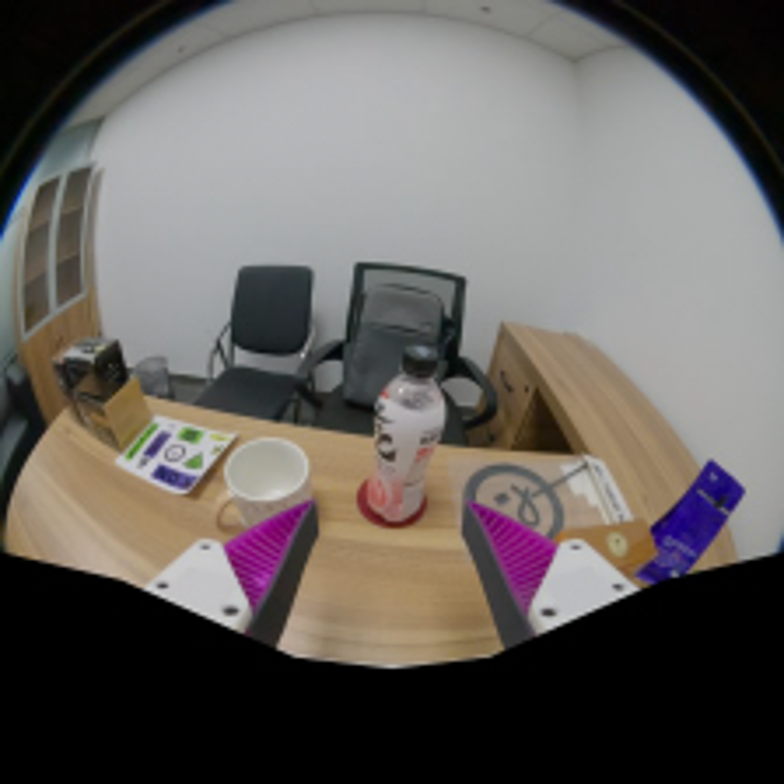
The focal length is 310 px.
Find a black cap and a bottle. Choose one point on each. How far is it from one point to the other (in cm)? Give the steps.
Black cap: pixel (418, 362), depth: about 25.0 cm
Bottle: pixel (411, 411), depth: about 26.4 cm
Gap across the image: about 4.1 cm
Depth gap = 26.4 - 25.0 = 1.4 cm
Straight-line distance = sqrt(gap across the image^2 + depth gap^2) = sqrt(4.1^2 + 1.4^2) = 4.3 cm
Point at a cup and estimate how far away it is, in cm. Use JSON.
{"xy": [264, 477], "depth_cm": 33.2}
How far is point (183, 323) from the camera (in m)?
1.529
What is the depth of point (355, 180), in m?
1.161
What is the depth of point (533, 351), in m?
0.900
